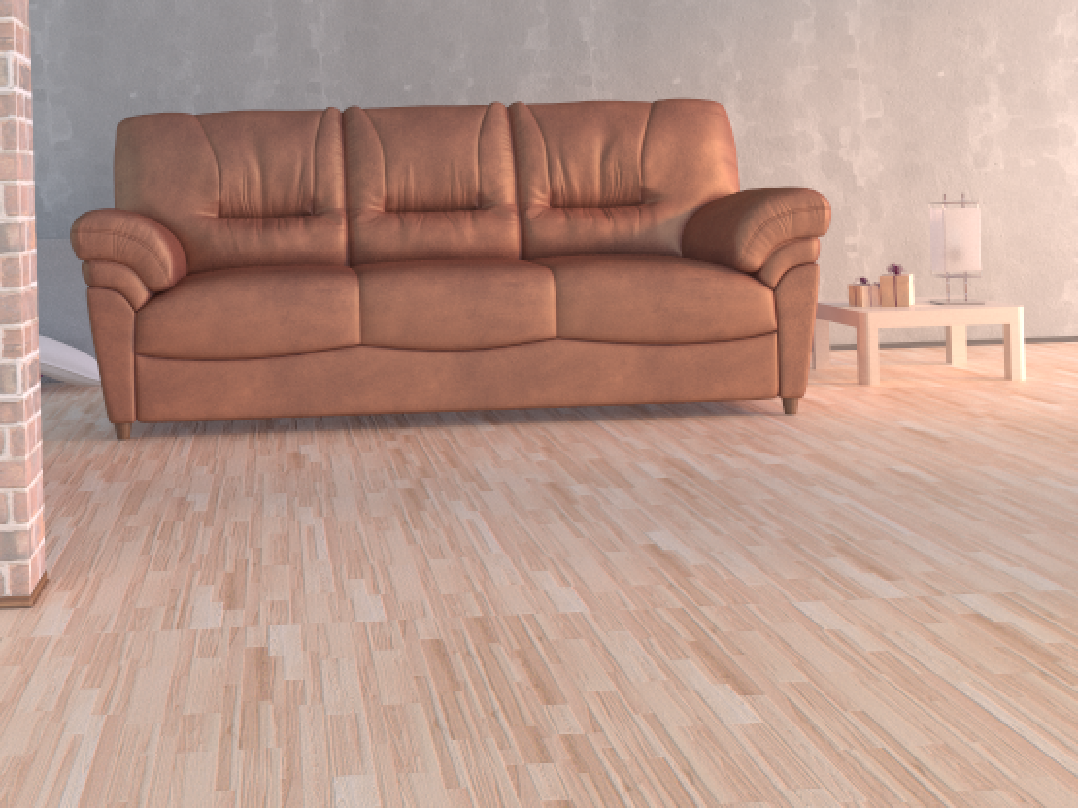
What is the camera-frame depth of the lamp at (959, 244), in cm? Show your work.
Edges: (963, 201), (965, 301)
True size parallel to the image plane ~ 34.1 cm
Apparent size = sqrt((965 - 963)**2 + (301 - 201)**2) = 100 px
Focal length ~ 1720 px
Distance from the camera = focal length * true size / apparent size = 1720 * 34.1 / 100 = 586.5 cm
